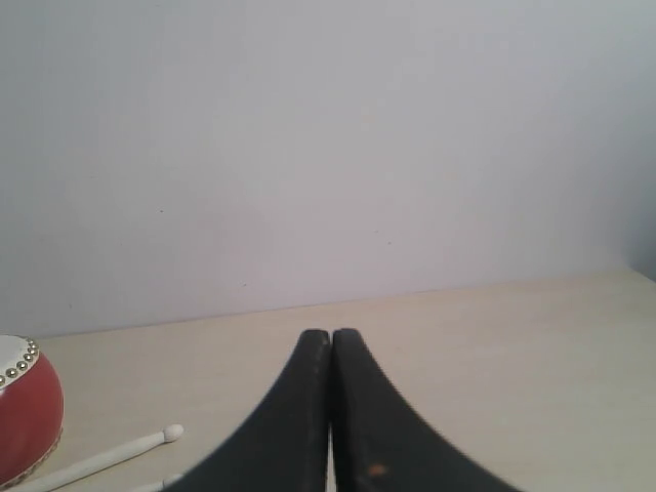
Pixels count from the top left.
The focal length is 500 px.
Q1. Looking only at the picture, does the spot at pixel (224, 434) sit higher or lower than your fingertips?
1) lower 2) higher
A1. 1

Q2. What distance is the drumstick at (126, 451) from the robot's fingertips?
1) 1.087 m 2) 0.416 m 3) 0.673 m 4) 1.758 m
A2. 2

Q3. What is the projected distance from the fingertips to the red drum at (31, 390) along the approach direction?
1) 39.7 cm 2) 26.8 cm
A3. 2

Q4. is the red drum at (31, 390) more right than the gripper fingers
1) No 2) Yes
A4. 1

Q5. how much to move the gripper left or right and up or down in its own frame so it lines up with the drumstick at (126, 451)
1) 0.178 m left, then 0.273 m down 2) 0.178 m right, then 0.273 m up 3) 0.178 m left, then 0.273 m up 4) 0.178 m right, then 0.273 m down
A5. 1

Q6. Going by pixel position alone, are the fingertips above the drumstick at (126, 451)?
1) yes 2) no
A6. 1

